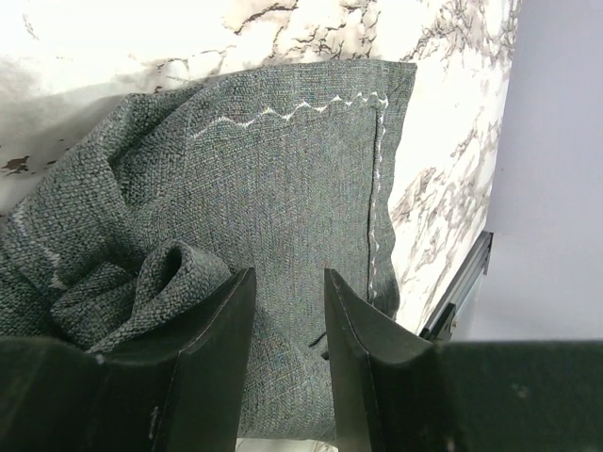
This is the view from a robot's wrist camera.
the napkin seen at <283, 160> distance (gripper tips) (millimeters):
50
